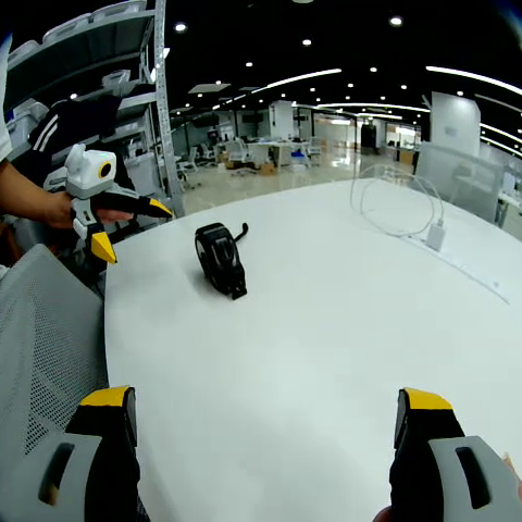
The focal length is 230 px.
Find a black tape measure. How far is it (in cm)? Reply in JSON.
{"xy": [216, 249], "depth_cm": 29.7}
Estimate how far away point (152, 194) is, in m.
1.162
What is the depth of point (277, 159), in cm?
424.1
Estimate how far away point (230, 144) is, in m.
4.568
